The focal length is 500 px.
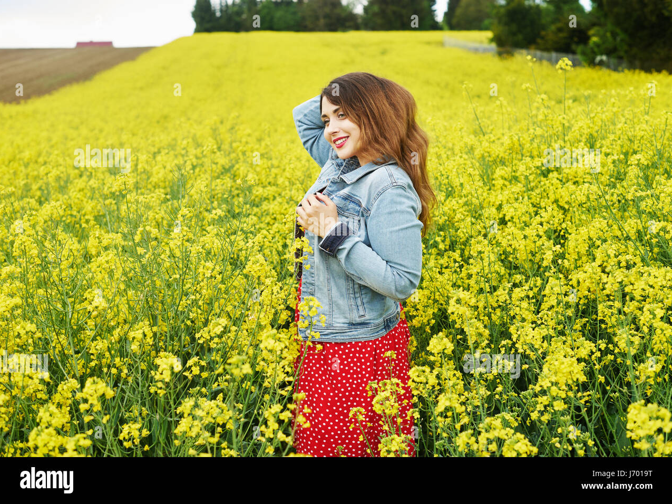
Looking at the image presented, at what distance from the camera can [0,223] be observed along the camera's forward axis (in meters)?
4.47

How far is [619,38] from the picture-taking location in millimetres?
17353

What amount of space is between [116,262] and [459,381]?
213 cm

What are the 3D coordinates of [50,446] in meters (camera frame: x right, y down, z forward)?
(-0.86, 0.59, 1.50)

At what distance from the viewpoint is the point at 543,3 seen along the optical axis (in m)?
26.1

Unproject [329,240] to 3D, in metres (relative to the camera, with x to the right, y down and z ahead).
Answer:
(-0.02, -0.05, 1.91)

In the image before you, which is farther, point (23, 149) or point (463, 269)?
point (23, 149)

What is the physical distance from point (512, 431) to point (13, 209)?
3.98 m

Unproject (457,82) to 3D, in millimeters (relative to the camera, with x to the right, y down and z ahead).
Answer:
(4091, -5691, 16732)

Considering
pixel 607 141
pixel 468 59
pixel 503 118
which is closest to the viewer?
pixel 607 141

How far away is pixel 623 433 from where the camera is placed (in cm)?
217

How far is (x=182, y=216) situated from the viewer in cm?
319

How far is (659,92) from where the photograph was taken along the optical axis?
9.84 meters

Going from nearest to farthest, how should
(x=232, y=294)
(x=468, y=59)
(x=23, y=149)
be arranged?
(x=232, y=294), (x=23, y=149), (x=468, y=59)

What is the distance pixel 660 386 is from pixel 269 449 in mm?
1680

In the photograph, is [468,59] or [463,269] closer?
[463,269]

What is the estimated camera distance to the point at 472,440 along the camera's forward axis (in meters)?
1.58

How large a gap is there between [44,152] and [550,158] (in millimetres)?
7745

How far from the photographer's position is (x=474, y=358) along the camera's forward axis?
7.41 ft

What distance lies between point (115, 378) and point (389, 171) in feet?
5.59

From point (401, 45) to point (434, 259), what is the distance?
2926 centimetres

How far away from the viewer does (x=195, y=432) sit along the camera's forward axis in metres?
1.62

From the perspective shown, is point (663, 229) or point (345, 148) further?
point (663, 229)
